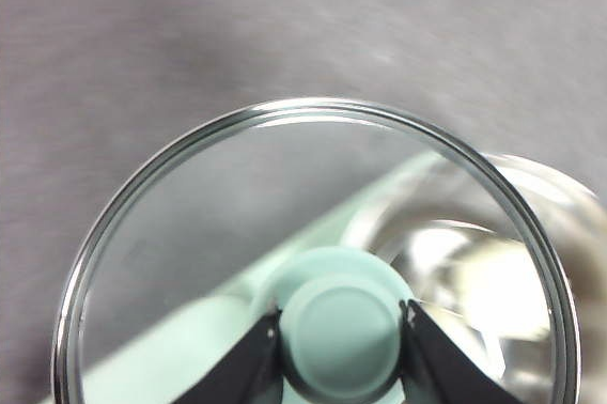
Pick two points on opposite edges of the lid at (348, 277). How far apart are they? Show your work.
True size ~ 15.4 cm
Endpoints: (68, 277), (564, 277)
Apparent size = 564 - 68 = 496 px
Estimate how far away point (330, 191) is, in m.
0.366
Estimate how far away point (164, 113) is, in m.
0.376
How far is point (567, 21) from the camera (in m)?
0.442
